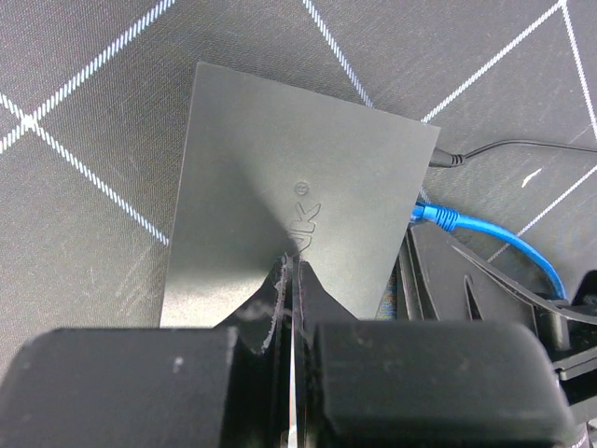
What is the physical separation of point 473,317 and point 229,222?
0.399 feet

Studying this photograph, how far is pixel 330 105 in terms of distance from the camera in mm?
132

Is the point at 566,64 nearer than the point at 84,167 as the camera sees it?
No

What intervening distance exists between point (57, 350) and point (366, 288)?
0.470 feet

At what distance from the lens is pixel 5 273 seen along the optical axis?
14.4cm

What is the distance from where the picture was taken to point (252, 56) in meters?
0.143

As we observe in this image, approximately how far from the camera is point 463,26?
0.544ft

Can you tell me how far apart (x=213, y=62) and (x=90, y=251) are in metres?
0.092

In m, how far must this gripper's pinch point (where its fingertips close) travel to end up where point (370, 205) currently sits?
0.042

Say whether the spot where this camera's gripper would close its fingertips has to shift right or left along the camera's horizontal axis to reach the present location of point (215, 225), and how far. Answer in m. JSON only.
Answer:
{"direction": "left", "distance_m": 0.028}

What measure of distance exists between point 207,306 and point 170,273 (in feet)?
0.069

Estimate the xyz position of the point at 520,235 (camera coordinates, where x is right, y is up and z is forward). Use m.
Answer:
(0.137, -0.006, 0.225)

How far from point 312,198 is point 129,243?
0.080 m

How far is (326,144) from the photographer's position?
0.135m

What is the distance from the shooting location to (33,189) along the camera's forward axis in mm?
137

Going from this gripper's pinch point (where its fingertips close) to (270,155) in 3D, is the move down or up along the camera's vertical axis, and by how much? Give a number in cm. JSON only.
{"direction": "up", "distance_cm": 4.4}

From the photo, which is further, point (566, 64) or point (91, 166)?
point (566, 64)

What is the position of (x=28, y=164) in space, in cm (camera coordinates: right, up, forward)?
(-10.0, 2.3, 13.4)

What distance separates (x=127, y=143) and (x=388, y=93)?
0.373ft

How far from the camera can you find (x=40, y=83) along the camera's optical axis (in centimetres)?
12.6

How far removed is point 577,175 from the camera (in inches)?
8.75

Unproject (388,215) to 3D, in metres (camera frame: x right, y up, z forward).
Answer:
(0.037, 0.005, 0.153)

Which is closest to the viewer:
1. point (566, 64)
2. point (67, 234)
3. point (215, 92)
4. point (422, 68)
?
point (215, 92)

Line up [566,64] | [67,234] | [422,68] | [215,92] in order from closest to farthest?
[215,92], [67,234], [422,68], [566,64]

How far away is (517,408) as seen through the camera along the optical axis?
30 millimetres

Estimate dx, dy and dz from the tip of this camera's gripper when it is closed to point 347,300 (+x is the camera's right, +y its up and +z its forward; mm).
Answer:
(25, -15, 16)
